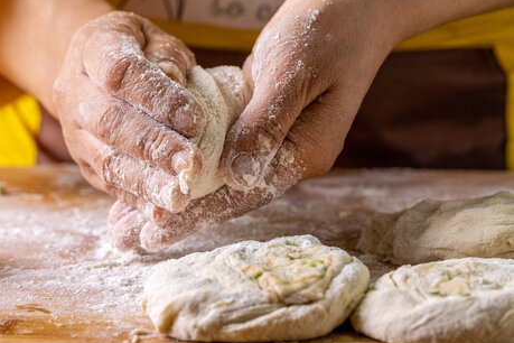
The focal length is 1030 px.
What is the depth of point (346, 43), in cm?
76.1
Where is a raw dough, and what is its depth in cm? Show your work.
Location: (257, 291)
Opposite edges: (142, 303), (368, 280)
Span in the image = √((368 - 142)² + (303 - 280)²) = 227 px
Real span ≈ 14.0 cm
Depth = focal length × real span / span in the image = 1030 × 14.0 / 227 = 63.5 cm
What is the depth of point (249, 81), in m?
0.779
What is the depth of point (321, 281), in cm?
63.9
